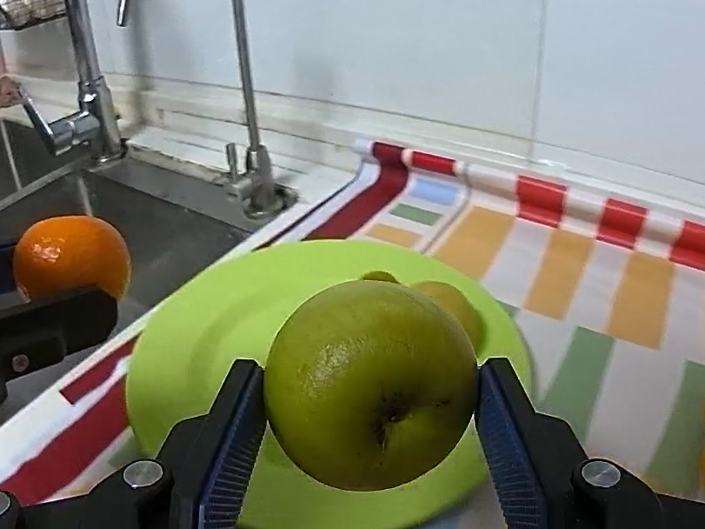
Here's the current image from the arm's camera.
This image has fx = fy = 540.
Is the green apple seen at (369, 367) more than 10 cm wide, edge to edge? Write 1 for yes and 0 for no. 0
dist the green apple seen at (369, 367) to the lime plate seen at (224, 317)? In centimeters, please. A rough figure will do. about 24 cm
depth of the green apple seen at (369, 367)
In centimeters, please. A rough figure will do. about 10 cm
